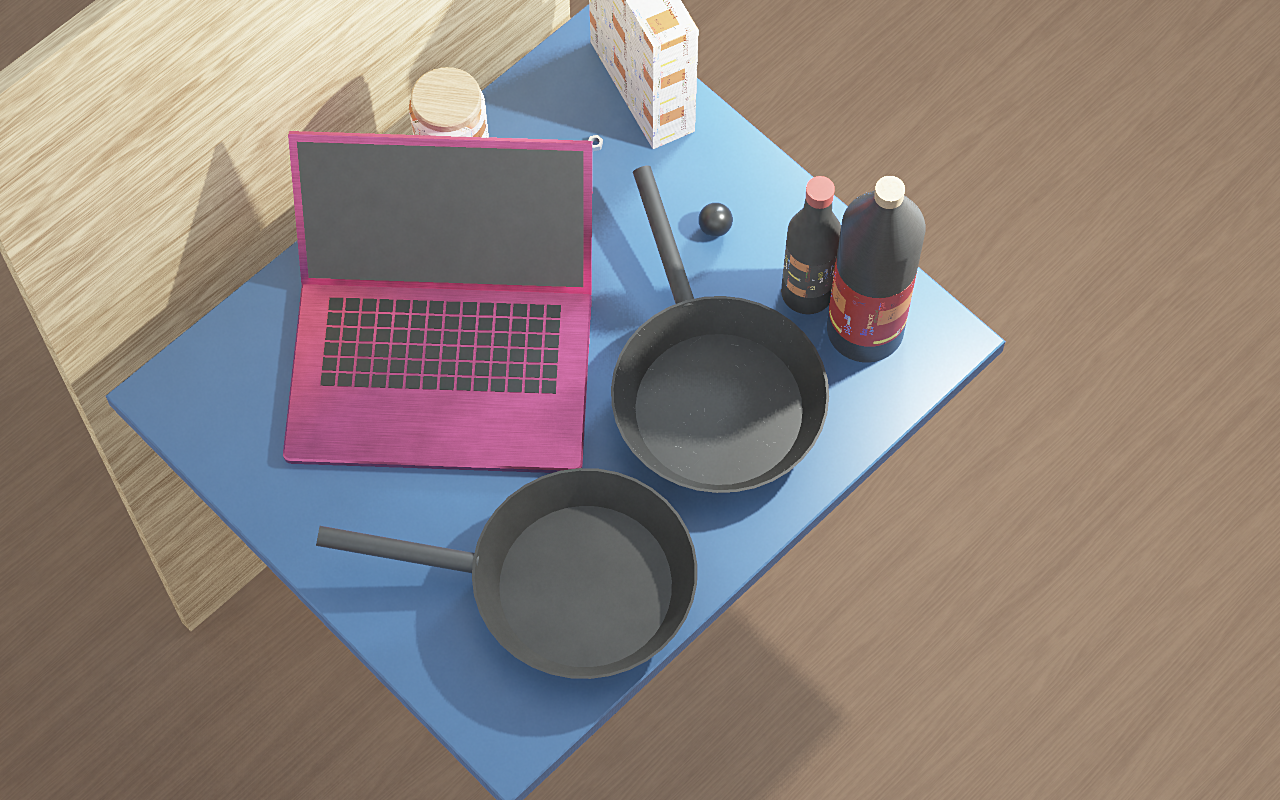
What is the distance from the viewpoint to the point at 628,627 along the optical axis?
8.612 ft

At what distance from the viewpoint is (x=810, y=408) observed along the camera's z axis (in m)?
2.720

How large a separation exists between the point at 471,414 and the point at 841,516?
104.8 centimetres

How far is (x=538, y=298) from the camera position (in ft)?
9.143

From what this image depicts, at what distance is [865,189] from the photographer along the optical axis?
3.880 m

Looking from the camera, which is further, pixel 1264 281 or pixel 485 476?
pixel 1264 281

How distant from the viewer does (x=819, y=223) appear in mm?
2631

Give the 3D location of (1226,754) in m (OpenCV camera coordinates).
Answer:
(0.831, 0.502, 3.482)

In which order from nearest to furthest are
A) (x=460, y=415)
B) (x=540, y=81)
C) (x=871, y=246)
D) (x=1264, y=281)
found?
1. (x=871, y=246)
2. (x=460, y=415)
3. (x=540, y=81)
4. (x=1264, y=281)

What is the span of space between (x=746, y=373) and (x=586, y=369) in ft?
0.589

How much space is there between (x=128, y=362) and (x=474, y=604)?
0.555 metres

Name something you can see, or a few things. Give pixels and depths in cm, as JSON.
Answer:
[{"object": "box", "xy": [650, 62], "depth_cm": 272.9}, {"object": "bottle", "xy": [811, 250], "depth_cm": 266.1}]

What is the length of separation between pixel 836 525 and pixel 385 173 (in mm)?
1182

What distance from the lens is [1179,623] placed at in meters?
3.567

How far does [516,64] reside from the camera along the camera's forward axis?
2.936 meters

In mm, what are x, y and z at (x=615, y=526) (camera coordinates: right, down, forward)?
(-27, 138, 2675)

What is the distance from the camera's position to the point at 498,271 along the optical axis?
2.773 metres

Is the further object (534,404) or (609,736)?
(609,736)
